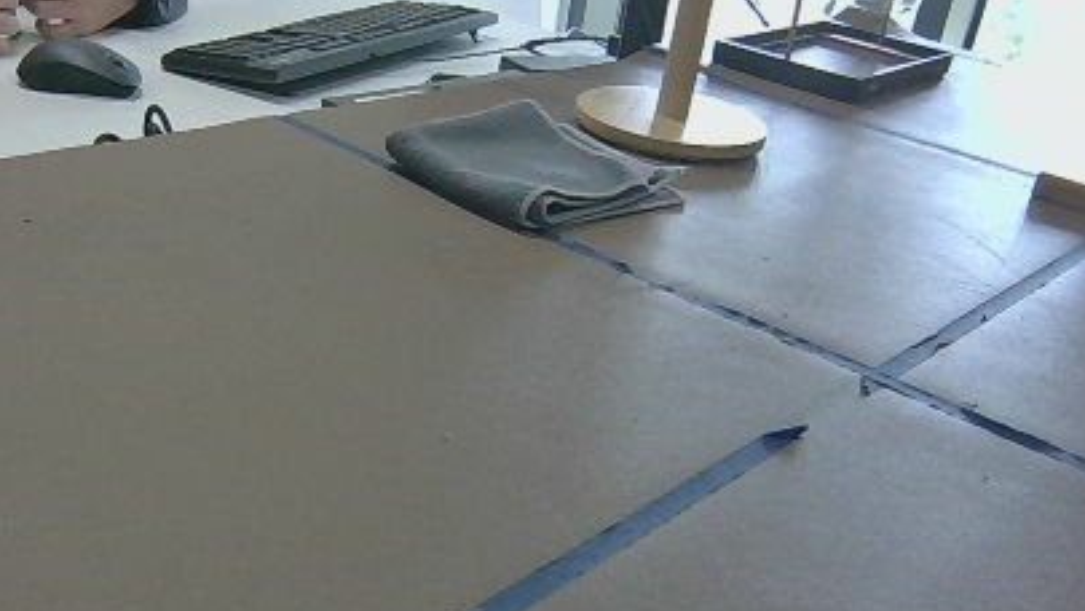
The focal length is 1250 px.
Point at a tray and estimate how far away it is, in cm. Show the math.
Position in the image: (842, 62)
Edges: (733, 37), (931, 82)
Apparent size = sqrt((931 - 733)**2 + (82 - 37)**2) = 203 px
Actual size ~ 17.3 cm
Distance from the camera = focal length * actual size / apparent size = 1250 * 17.3 / 203 = 106.5 cm
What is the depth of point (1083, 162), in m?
0.839
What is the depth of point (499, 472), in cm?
42.7
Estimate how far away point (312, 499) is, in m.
0.398
